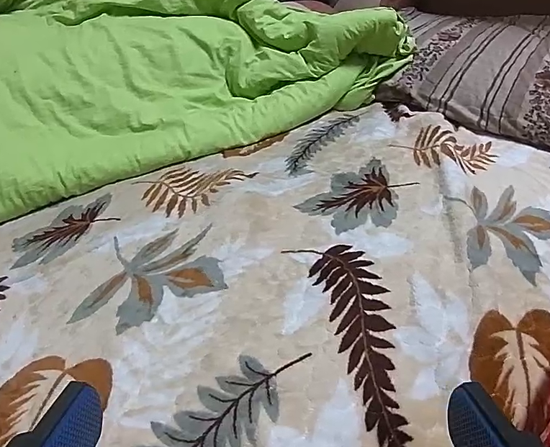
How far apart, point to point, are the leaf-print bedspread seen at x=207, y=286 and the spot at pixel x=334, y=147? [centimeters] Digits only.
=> 33.9
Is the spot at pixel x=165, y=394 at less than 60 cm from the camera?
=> yep
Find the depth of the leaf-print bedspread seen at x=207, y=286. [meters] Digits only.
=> 0.389
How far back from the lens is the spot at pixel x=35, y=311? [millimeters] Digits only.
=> 386
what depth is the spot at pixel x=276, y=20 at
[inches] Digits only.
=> 30.9
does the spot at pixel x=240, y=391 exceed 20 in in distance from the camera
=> nope
